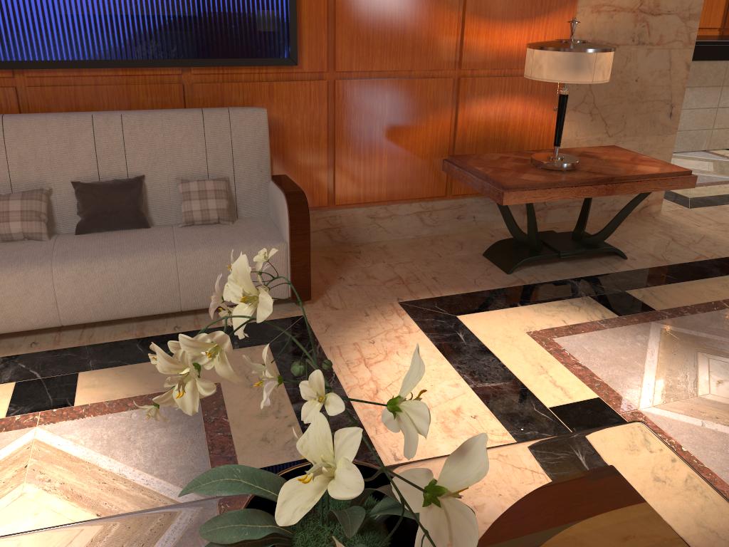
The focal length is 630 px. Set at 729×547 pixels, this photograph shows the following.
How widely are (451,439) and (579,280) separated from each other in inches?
66.7

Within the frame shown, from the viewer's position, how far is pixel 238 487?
3.30ft

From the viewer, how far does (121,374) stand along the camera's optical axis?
2645mm

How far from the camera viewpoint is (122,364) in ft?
8.91

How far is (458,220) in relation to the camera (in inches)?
169

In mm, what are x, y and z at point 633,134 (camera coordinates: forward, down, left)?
(4509, -809, -1926)

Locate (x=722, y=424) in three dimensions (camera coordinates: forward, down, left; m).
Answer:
(2.41, 0.67, -1.37)

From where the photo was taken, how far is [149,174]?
3169mm

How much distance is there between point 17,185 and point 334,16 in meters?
1.86

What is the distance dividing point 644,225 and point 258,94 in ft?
9.49

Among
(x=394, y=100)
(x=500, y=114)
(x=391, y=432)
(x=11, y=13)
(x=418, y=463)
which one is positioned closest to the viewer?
(x=418, y=463)

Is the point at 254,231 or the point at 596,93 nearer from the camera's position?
the point at 254,231

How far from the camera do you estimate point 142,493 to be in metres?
2.02

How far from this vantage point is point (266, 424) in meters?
2.35

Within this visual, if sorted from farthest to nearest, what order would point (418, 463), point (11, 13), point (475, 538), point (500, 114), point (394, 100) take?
point (500, 114) > point (394, 100) > point (11, 13) > point (418, 463) > point (475, 538)

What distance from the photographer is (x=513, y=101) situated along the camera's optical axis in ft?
13.3

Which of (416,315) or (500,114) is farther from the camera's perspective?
(500,114)

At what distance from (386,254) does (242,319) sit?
2940 millimetres

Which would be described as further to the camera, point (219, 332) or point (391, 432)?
point (391, 432)

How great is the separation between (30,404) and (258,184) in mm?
1506

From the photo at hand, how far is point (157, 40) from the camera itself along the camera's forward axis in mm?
3201

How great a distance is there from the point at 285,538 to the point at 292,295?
2.17m

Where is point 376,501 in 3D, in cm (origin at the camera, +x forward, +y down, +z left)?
(113, 46, -2)
